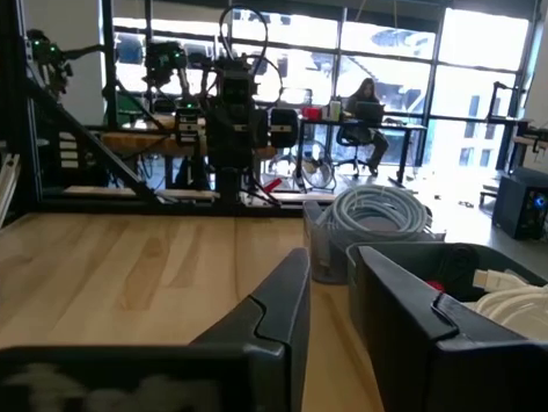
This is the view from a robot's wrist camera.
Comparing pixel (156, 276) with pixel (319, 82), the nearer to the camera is pixel (156, 276).
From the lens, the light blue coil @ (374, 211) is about 23.2 inches away.
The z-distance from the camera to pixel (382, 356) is 3.5 inches.
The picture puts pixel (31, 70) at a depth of 25.6 inches.
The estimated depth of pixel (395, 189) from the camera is 23.4 inches.
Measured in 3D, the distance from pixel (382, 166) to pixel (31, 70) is 146.9 inches.
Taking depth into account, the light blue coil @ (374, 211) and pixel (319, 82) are 144.4 inches apart.
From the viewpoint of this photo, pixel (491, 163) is 166.9 inches away.
